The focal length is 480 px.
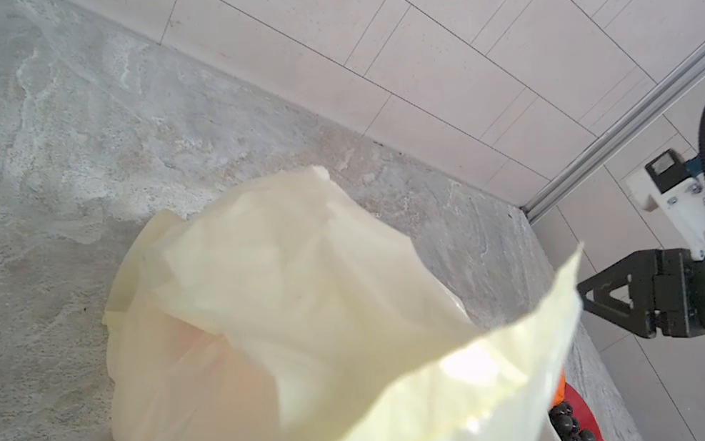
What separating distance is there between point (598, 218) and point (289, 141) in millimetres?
666

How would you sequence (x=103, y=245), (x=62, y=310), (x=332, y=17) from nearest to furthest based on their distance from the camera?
(x=62, y=310) → (x=103, y=245) → (x=332, y=17)

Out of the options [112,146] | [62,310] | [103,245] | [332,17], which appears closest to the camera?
[62,310]

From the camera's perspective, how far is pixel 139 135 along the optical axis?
18.67 inches

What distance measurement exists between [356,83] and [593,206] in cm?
56.2

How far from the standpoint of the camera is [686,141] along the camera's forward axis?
0.840 m

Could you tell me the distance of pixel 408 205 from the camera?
69.4 cm

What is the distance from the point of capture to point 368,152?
2.368ft

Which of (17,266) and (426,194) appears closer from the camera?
(17,266)

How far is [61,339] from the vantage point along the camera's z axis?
331 millimetres

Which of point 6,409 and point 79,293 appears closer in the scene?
point 6,409

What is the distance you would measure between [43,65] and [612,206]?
0.938 meters

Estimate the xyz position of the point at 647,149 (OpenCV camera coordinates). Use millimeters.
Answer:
(575, -127, 899)

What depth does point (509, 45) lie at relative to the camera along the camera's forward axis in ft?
2.453

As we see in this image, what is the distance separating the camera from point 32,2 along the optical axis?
0.497 meters

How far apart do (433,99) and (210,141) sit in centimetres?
40.3

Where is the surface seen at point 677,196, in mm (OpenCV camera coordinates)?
(280, -19, 394)

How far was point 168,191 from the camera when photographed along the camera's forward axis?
454mm

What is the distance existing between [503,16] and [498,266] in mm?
358

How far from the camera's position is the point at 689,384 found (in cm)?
75.2

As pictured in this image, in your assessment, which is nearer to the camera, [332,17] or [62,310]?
[62,310]

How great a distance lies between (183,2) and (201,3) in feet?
0.068

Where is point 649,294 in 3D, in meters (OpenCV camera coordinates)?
(0.246, 0.058, 0.380)
